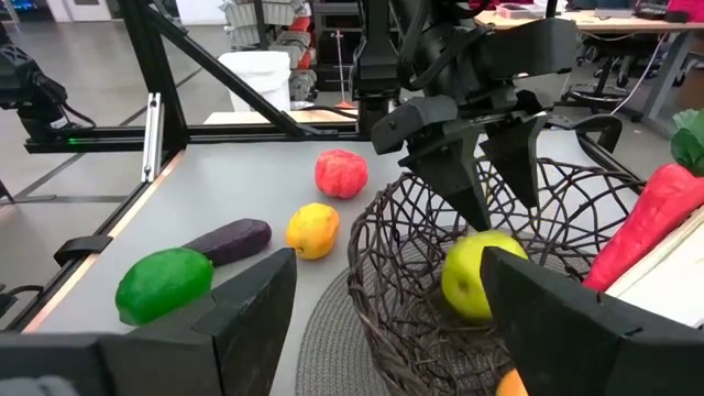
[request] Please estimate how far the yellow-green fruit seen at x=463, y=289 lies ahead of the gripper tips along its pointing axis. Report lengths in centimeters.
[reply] 15.1 cm.
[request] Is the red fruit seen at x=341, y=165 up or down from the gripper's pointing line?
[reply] Down.
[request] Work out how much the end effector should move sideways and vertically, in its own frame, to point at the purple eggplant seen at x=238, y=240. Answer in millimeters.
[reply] 138 mm to the left / 124 mm down.
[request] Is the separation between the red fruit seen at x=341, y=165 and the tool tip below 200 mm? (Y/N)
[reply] N.
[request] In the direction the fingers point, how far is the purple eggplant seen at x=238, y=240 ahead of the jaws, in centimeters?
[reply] 25.4 cm.
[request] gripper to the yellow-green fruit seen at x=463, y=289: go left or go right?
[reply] Right.
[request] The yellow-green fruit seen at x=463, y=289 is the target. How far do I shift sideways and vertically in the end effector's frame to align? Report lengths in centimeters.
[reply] 8.0 cm to the right / 11.6 cm down.
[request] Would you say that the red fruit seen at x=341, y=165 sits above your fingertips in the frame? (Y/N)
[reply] Y.
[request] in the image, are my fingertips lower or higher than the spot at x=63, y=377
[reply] Higher.
